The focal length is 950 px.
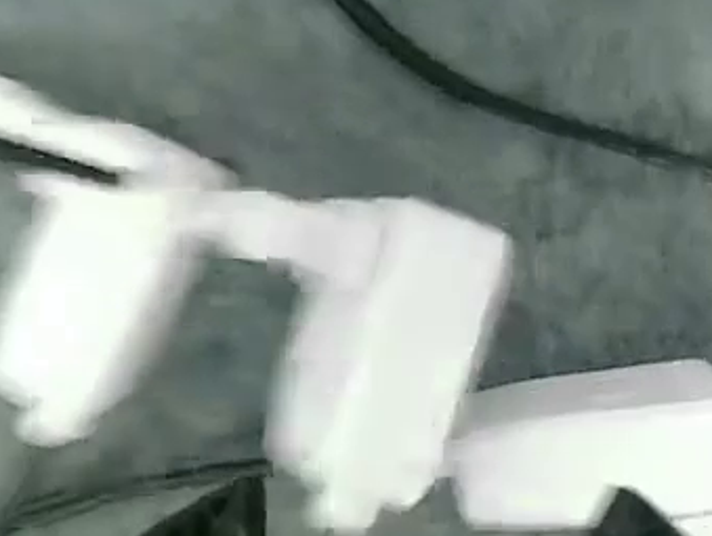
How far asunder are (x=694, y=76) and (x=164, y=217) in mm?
108

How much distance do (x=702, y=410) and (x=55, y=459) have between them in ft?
0.410

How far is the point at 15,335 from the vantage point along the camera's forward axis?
160 millimetres

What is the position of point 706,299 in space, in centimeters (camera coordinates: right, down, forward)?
(7.2, 0.7, 19.9)

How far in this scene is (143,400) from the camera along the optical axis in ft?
0.627

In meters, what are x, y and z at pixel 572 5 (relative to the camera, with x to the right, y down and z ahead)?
(0.041, -0.050, 0.190)

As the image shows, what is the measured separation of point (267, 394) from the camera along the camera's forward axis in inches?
7.62

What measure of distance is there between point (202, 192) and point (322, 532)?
0.082 m

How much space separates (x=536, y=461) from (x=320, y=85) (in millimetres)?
82

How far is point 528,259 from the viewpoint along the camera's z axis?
0.642ft

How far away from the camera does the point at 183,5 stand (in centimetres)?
18.3

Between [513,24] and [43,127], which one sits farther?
[513,24]

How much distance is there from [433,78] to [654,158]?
4.6 cm

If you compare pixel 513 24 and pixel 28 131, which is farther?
pixel 513 24

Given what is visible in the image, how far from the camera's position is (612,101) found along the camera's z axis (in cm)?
19.3

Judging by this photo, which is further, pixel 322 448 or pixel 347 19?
pixel 347 19

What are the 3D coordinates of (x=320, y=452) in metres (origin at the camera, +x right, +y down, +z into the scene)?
(-0.006, 0.030, 0.153)

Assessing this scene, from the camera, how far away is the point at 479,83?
191 millimetres

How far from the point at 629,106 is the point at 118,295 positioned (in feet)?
0.348

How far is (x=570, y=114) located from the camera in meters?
0.193

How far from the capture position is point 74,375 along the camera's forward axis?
0.525 ft
